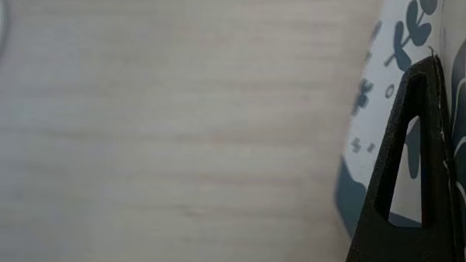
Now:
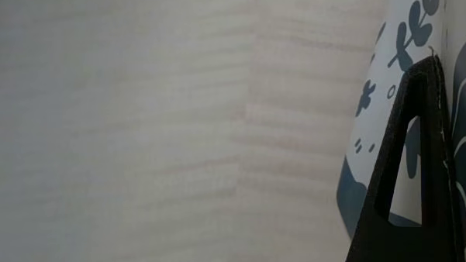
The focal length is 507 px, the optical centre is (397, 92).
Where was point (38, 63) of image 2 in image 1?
out of view
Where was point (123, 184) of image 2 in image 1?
out of view
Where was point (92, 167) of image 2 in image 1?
out of view
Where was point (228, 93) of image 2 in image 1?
out of view
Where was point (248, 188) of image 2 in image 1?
out of view
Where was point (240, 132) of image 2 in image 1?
out of view
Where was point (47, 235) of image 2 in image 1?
out of view
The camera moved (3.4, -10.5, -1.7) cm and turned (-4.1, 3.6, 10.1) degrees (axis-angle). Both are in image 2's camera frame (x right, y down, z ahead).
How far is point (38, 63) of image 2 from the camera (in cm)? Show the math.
Match in image 1: out of view, so can't triangulate
Estimated depth: about 24.4 cm
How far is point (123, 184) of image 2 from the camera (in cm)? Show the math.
Match in image 1: out of view, so can't triangulate
Estimated depth: about 21.8 cm
